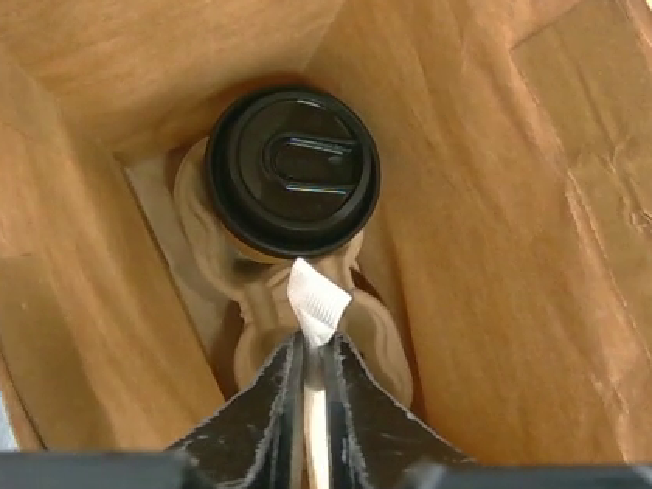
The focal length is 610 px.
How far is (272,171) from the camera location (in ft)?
0.96

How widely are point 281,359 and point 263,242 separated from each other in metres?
0.18

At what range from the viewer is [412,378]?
0.40 m

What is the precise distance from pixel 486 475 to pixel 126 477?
0.02 meters

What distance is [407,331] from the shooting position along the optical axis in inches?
15.25

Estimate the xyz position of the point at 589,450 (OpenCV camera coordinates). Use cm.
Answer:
(10.2, 8.0, 23.2)

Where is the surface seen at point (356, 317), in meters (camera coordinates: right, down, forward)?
(0.019, 0.047, 0.393)

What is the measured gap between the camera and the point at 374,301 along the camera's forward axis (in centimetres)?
39.4

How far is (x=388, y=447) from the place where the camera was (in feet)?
0.26

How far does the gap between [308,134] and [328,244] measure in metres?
0.06

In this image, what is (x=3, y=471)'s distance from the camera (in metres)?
0.03

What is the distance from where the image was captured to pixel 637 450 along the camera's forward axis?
0.21m

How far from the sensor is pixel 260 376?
11.2 cm

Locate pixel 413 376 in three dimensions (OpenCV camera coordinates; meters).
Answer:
(0.058, 0.087, 0.399)

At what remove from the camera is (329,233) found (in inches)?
11.89
